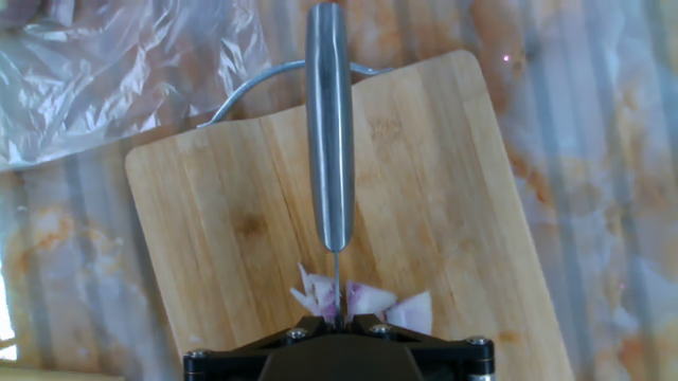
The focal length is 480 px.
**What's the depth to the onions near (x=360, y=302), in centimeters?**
Approximately 28.9 cm.

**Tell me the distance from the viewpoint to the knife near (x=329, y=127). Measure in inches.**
It's 6.3 in away.

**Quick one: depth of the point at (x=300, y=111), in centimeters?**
It's roughly 30.5 cm from the lens.

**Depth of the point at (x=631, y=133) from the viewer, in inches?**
About 12.3 in from the camera.

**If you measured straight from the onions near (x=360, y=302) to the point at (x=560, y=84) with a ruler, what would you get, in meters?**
Somewhere around 0.192 m.

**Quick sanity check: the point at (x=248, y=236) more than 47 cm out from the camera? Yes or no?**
No

